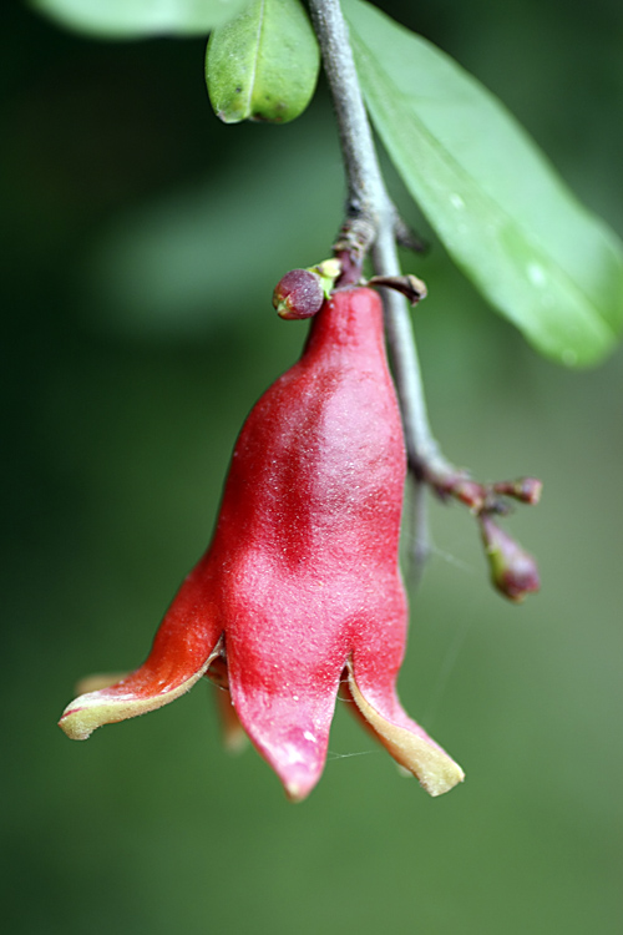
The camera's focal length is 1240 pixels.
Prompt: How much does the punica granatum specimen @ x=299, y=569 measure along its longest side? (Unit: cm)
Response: 3.8 centimetres.

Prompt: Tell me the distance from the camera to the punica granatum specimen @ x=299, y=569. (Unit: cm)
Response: 9.2 centimetres.

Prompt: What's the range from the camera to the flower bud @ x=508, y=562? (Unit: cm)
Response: 12.1 centimetres.

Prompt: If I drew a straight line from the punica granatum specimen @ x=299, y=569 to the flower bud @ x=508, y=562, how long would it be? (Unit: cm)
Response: 3.5 centimetres.

